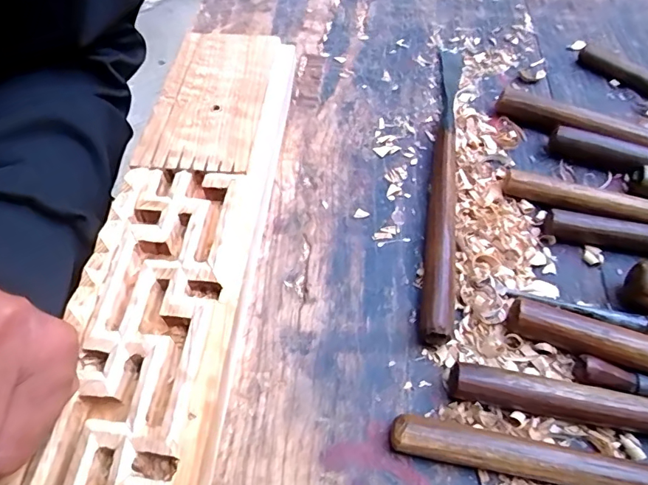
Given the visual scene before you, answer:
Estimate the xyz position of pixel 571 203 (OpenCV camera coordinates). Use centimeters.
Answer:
(15.3, -2.4, 28.4)

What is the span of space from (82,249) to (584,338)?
27.7 cm

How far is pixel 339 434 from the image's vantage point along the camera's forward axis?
0.721ft

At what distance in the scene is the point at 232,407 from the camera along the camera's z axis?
22.6 centimetres

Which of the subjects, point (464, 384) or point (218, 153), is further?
point (218, 153)

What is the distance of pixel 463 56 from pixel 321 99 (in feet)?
0.434

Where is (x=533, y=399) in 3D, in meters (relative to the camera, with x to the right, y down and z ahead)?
(0.098, 0.073, 0.215)

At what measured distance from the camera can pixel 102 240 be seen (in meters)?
0.248

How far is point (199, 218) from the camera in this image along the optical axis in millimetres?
254

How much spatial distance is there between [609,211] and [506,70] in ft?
0.525

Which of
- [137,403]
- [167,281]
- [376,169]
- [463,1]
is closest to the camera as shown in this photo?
[137,403]

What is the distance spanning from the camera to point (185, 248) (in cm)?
24.4

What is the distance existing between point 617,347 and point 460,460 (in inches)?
3.86

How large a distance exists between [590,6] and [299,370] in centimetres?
43.8

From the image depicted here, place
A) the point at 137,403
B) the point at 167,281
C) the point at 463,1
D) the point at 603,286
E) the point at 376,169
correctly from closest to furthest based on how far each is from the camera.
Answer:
1. the point at 137,403
2. the point at 167,281
3. the point at 603,286
4. the point at 376,169
5. the point at 463,1

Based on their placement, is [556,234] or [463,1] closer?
[556,234]

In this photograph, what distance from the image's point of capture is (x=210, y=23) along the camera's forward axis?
414 millimetres

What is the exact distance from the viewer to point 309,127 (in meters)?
0.336

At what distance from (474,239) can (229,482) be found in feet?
0.616

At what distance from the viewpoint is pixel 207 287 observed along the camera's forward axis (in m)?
0.239

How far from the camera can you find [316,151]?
323 millimetres

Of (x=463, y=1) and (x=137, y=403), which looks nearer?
(x=137, y=403)

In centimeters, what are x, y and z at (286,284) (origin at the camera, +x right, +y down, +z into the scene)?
(-2.1, 2.4, 26.4)
